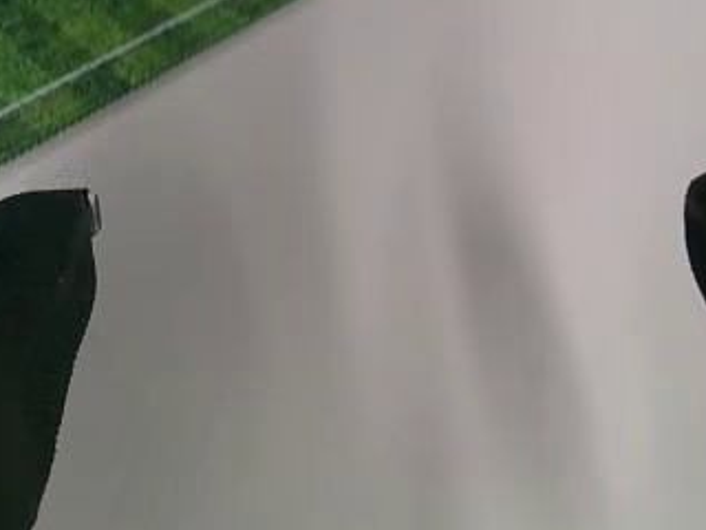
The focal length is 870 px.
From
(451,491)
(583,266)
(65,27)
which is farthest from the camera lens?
(65,27)

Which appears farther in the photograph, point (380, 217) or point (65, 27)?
point (65, 27)

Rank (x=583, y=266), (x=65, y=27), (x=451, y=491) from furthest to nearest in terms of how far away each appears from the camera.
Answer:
(x=65, y=27), (x=583, y=266), (x=451, y=491)

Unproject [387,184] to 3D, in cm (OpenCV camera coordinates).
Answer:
(0.7, -1.7, 18.6)

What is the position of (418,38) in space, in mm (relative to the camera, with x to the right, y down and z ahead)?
(17, -58, 218)

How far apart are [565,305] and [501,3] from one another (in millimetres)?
99

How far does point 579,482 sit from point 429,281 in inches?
1.82

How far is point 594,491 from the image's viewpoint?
0.143 metres

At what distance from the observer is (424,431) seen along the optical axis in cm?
15.1

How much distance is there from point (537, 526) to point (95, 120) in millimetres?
128

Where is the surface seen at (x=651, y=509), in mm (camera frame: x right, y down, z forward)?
(47, 38, 141)

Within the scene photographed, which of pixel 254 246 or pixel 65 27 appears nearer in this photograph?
pixel 254 246

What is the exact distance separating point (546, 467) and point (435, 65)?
105mm

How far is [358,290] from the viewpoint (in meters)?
0.169

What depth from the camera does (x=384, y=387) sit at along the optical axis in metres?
0.156

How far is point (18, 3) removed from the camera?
0.738ft

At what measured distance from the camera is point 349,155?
19.2 cm

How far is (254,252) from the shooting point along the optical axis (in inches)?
6.87

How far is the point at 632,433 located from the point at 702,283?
56mm

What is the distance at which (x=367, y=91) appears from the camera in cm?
20.5

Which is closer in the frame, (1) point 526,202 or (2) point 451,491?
(2) point 451,491

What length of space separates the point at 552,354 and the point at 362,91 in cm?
8.0

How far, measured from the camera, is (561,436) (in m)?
0.150
